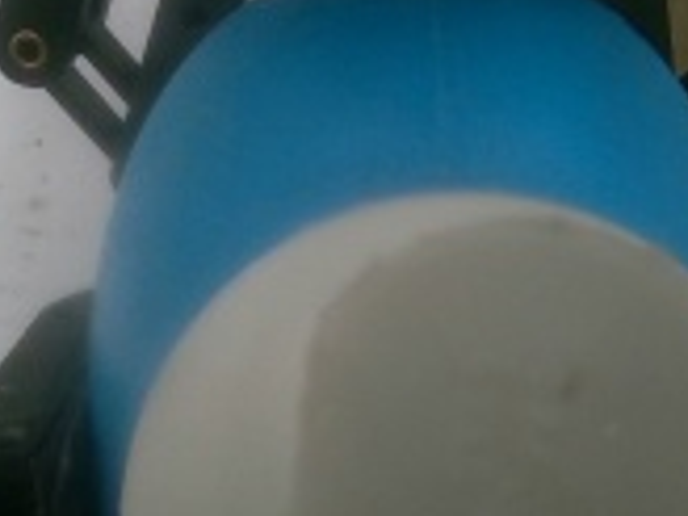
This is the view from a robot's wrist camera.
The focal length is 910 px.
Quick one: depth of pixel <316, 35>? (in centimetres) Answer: 7.7
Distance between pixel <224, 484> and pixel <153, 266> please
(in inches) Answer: 0.9
